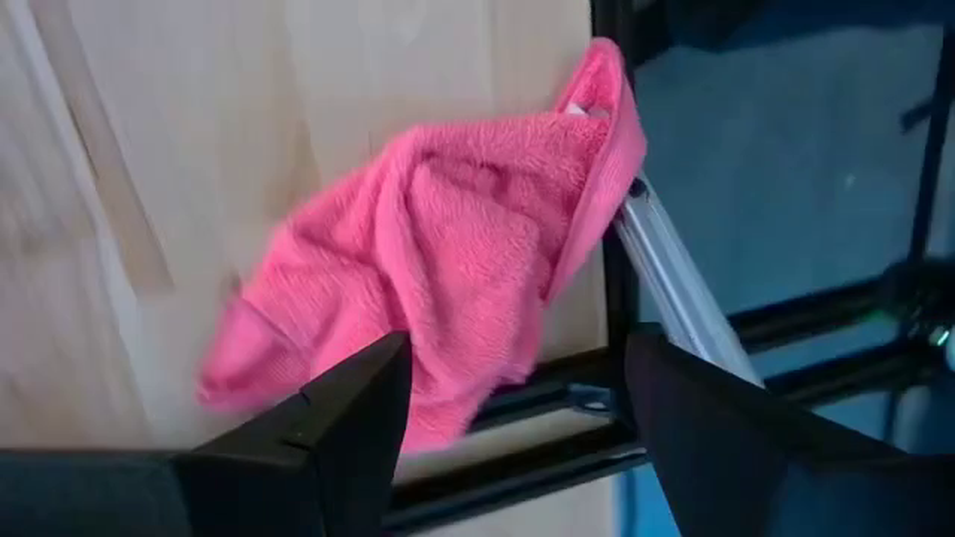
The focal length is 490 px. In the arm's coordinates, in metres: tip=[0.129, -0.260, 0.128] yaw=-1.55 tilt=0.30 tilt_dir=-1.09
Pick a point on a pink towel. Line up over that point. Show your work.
Pink towel: pixel (436, 248)
Going straight down, the gripper lands at: (436, 262)
Gap right in the image ≈ 0.000 m
Gap up in the image ≈ 0.006 m
Image right, in the arm's axes = (cos(yaw), sin(yaw)) = (cos(-1.55), sin(-1.55)) = (0.021, -1.000)
Image up, in the arm's axes = (-sin(yaw), cos(yaw)) = (1.000, 0.021)
Move = gap right · image right + gap up · image up = 0.000 · (0.021, -1.000) + 0.006 · (1.000, 0.021) = (0.006, 0.000) m
Goal = tip + move = (0.129, -0.260) + (0.006, 0.000) = (0.135, -0.260) m
Distance to move = √(0.006² + 0.000²) = 0.006 m
Lined up before the move (within 0.02 m)? 0.006 < 0.02, so yes
